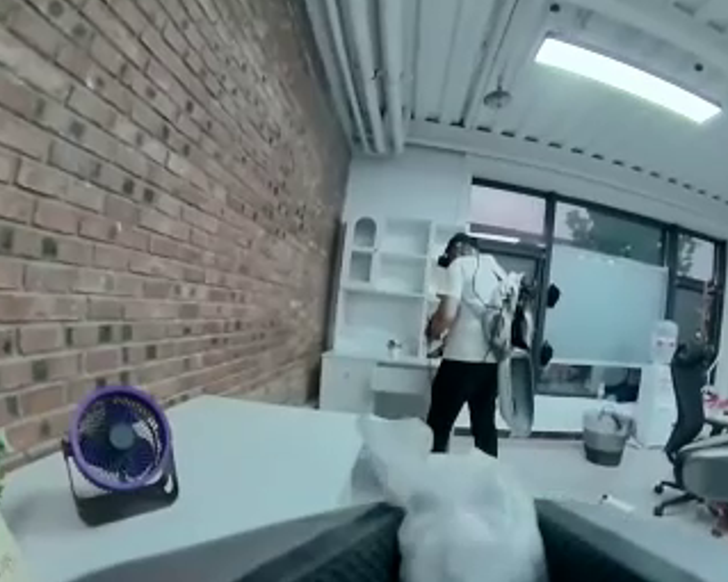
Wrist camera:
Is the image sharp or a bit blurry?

The image is a bit blurry, with soft detail throughout.

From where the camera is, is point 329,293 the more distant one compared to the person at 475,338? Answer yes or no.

yes

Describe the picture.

A small purple and black fan sits on a white table beside a brick wall, while a person in a white top and black trousers stands near white shelves in an office-like room.

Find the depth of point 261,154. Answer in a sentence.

The camera is 4.8ft from point 261,154.

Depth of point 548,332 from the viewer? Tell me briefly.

Looks like 10.2ft.

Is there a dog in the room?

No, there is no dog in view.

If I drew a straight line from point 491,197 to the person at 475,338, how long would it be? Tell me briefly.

Somewhere around 7.0ft.

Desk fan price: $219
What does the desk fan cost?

$219

